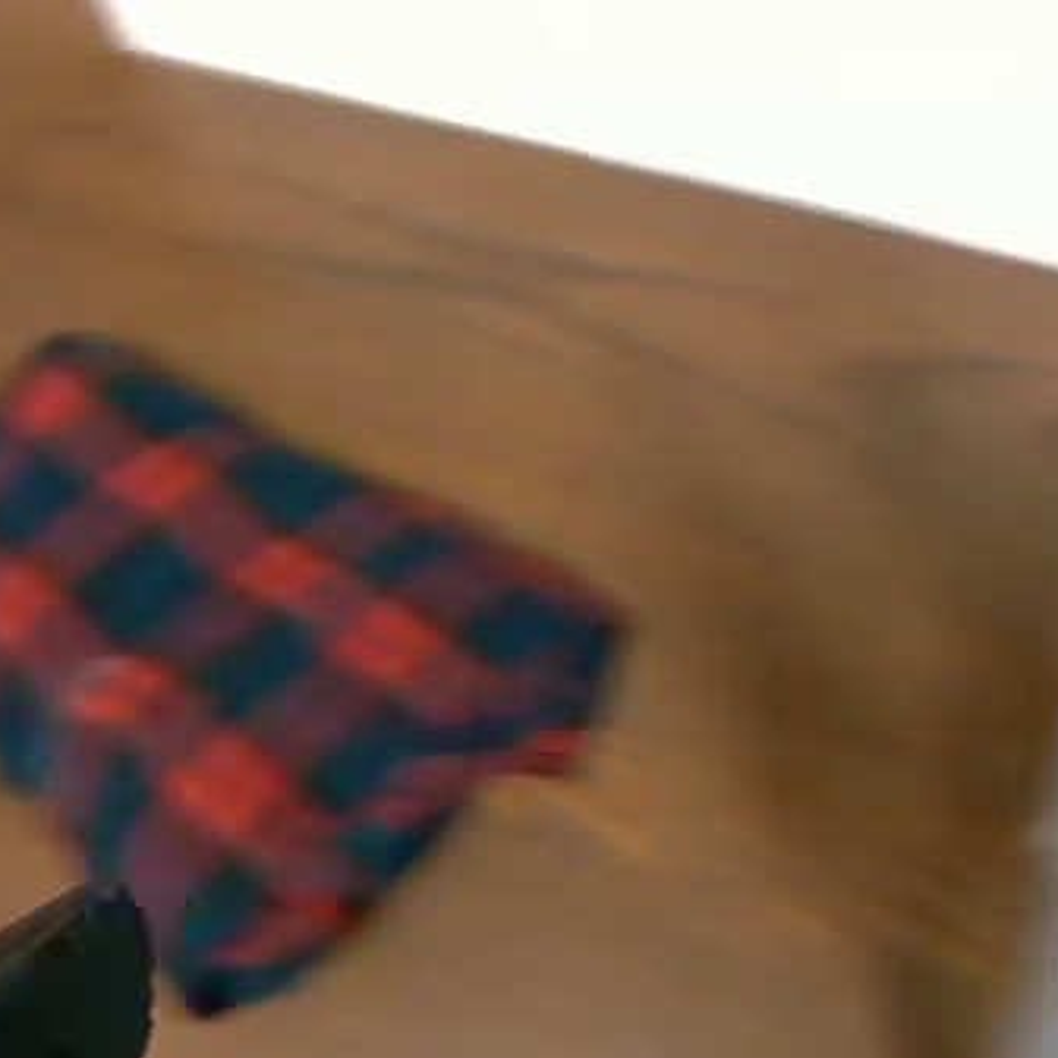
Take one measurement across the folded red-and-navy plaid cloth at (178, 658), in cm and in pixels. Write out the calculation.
Physical size ≈ 18.9 cm
Edges: (19, 787), (392, 487)
Size in the image = sqrt((392 - 19)^2 + (787 - 487)^2) = 479 px
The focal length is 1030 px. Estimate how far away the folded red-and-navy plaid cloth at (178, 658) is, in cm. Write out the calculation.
Distance from the camera = focal length * physical size / size in the image = 1030 * 18.9 / 479 = 40.6 cm
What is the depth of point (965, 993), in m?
0.36
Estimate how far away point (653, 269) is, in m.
0.53
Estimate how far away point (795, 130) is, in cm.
49.6
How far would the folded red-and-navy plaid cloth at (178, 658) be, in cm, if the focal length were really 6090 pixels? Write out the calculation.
Distance from the camera = focal length * physical size / size in the image = 6090 * 18.9 / 479 = 240.3 cm
